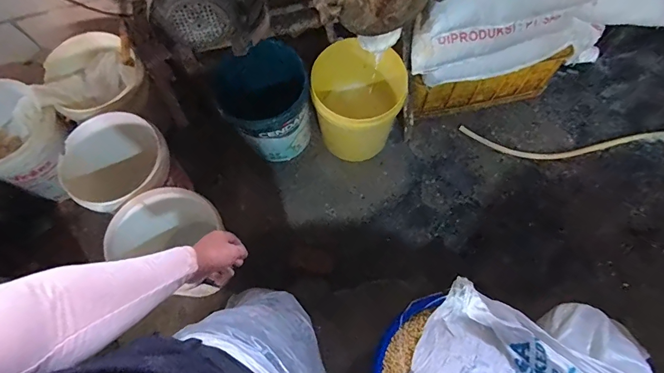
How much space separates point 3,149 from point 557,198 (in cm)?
199.2

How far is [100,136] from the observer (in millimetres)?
1298

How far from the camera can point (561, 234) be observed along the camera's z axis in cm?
140.9

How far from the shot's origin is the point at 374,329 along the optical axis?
1.349 meters

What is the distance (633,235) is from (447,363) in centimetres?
86.1

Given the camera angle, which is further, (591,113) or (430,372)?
(591,113)

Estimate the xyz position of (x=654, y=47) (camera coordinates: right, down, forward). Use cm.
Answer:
(125.3, -54.1, 152.8)

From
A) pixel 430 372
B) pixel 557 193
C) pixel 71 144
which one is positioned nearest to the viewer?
pixel 430 372

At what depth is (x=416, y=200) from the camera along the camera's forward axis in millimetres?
1495

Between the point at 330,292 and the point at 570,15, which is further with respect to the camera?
the point at 330,292

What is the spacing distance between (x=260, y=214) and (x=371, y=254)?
1.435 feet

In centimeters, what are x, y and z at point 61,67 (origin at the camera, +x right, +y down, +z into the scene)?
(-91.7, -40.4, 133.4)

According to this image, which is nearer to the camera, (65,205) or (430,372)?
(430,372)

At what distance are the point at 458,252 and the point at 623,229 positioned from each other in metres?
0.585

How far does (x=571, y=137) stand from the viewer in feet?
5.024

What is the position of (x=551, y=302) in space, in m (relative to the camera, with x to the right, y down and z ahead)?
(0.764, 0.403, 1.371)

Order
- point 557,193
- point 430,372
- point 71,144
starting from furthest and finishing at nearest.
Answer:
1. point 557,193
2. point 71,144
3. point 430,372

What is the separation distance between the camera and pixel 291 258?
143.9 cm

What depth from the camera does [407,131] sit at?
1.517 m

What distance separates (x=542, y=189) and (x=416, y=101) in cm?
56.9

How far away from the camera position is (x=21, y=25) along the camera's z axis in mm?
1351

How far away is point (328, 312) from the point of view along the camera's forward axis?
1.385 m

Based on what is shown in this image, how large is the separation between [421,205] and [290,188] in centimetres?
50.2
